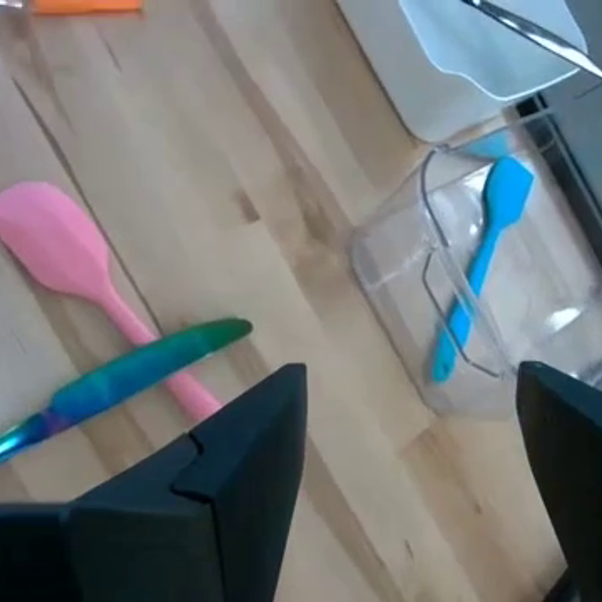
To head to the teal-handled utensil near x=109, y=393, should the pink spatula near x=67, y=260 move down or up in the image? Down.
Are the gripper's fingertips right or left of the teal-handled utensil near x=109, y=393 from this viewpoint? Right.
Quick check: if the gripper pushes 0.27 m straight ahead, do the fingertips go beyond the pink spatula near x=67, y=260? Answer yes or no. Yes.
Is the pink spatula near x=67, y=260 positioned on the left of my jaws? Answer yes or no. Yes.
